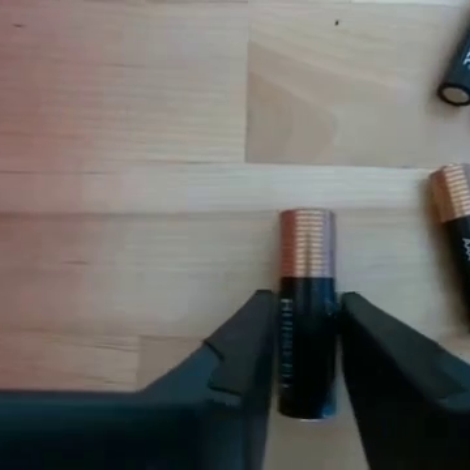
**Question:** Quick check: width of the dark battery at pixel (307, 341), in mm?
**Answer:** about 13mm

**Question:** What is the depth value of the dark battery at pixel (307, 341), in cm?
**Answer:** about 9.2cm

